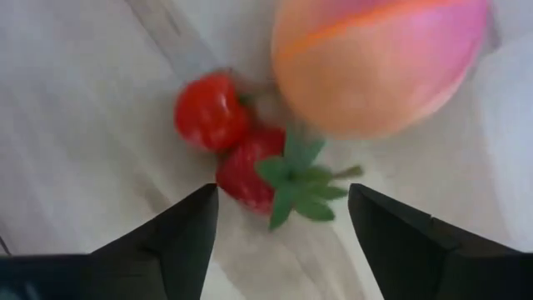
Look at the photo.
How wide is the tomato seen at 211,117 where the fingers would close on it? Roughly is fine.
2 cm

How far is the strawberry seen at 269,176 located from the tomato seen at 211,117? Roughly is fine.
3 cm

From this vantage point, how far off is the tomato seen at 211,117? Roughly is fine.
9 cm

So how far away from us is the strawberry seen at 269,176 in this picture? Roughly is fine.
10 cm

